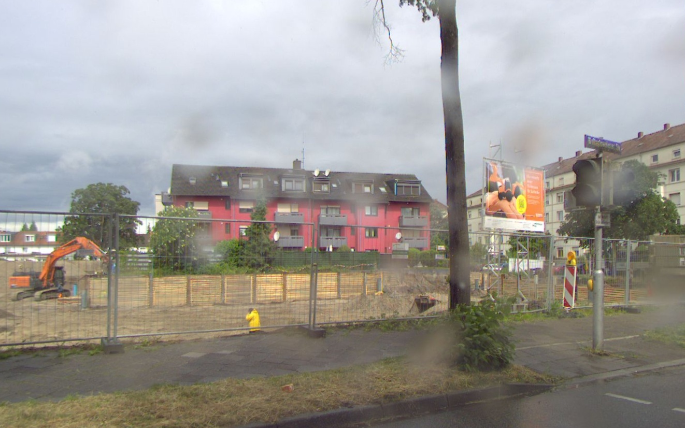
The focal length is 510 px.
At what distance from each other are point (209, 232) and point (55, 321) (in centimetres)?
3322

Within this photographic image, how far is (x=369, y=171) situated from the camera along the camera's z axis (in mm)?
73797

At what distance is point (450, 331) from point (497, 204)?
10125 millimetres

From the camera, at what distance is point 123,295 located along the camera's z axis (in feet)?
129

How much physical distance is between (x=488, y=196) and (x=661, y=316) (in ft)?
17.7

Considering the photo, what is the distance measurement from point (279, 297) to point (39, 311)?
64.8 ft

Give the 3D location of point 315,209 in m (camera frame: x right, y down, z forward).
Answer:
(-3.59, -0.59, 66.05)

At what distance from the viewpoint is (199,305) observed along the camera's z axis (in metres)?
38.7

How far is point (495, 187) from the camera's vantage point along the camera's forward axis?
624 inches

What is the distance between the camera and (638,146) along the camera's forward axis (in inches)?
2905

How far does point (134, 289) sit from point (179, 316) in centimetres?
1101

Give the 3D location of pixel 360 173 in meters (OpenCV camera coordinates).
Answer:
(2.42, -5.46, 72.98)

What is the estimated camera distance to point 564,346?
8280 mm

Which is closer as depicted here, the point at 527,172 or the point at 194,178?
the point at 527,172

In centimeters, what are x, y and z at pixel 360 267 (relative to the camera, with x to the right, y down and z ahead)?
(183, 521, 5207)

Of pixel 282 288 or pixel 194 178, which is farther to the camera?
pixel 194 178

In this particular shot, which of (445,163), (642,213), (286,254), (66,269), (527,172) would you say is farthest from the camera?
(66,269)

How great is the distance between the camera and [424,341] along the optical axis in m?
6.60

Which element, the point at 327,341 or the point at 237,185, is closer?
the point at 327,341

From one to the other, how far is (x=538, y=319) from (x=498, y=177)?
5.55 m

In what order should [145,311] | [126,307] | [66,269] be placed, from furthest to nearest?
[66,269] > [126,307] > [145,311]

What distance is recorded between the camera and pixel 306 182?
218ft

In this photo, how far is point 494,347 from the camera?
6.62 m
